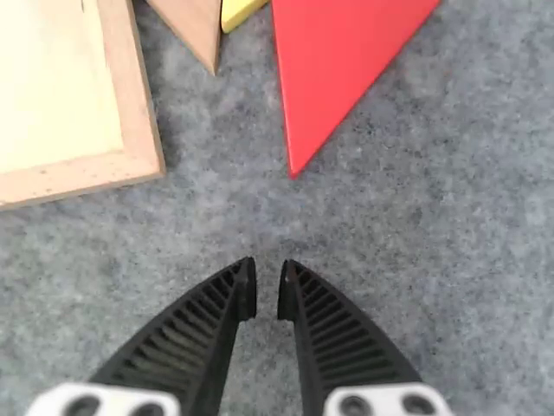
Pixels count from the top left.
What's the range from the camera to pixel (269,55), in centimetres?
Roughly 14.3 cm from the viewpoint.

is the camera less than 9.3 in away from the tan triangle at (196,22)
Yep

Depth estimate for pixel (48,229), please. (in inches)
Roughly 5.2 in from the viewpoint.

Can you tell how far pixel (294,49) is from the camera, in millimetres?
Roughly 134 mm from the viewpoint.

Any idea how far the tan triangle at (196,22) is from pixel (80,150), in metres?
Approximately 0.059 m.

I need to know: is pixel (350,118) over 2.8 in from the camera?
Yep

